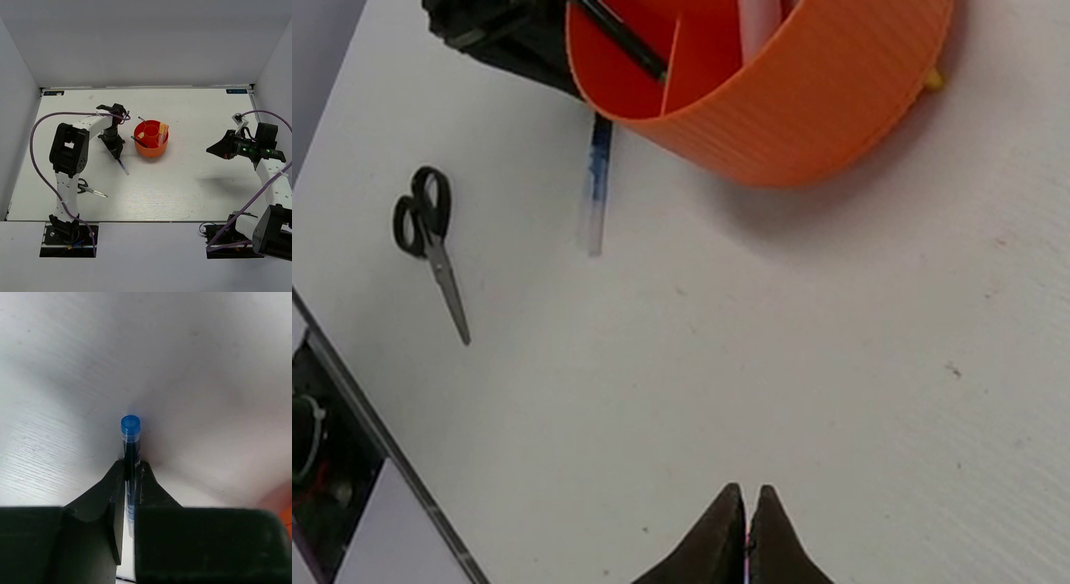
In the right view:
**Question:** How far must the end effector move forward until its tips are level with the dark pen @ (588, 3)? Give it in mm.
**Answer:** approximately 263 millimeters

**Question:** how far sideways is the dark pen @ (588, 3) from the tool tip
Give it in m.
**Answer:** 0.077 meters left

